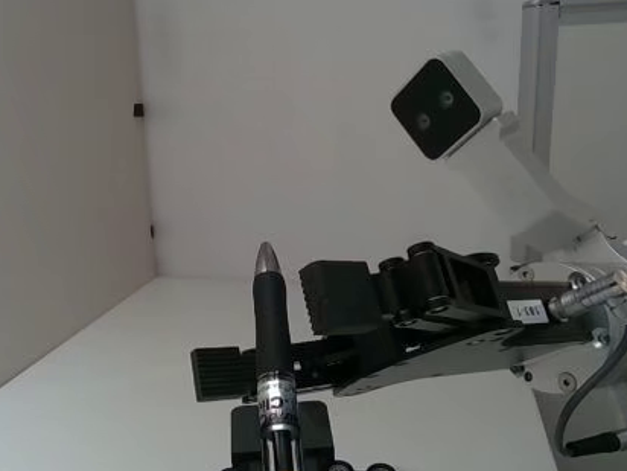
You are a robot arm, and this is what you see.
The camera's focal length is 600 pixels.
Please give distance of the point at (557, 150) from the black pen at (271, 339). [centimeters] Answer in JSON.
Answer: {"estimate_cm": 68}
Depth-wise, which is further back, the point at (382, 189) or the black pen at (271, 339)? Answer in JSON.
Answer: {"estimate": "point at (382, 189)"}
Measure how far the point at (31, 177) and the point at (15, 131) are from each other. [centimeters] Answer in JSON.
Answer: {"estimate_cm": 5}
